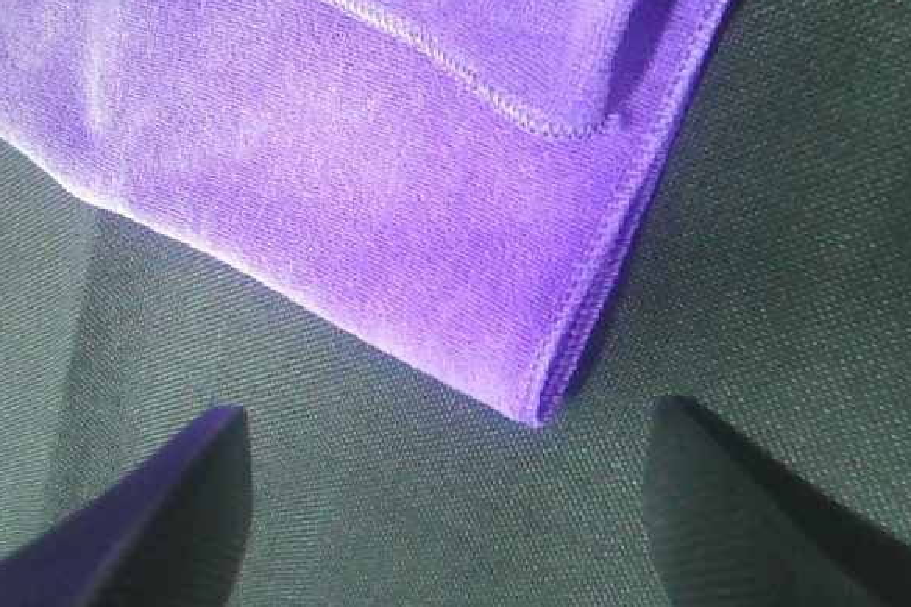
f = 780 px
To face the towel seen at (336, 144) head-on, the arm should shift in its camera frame up.
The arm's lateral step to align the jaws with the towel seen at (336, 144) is 2.8 cm to the left.
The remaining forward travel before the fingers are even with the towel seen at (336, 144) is 11.4 cm.
